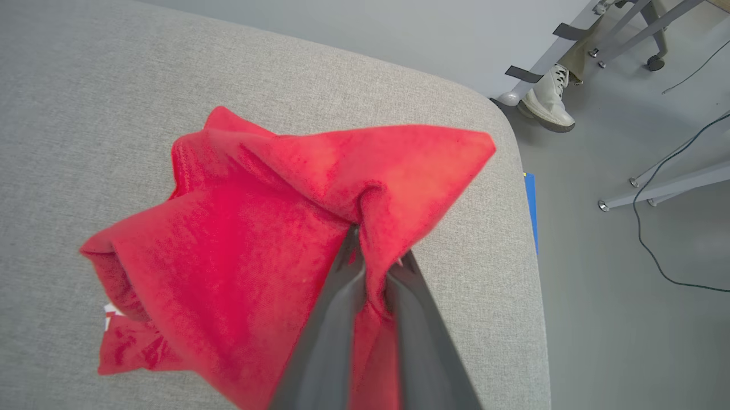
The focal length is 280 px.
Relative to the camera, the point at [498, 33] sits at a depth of 18 inches.
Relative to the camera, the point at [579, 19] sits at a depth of 16 inches.
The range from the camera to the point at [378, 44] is 20 inches.
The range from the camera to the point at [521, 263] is 11 inches.
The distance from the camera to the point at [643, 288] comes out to 34 inches.
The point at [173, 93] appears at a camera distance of 10 inches.
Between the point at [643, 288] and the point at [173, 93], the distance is 51 inches.
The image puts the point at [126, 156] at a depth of 9 inches.
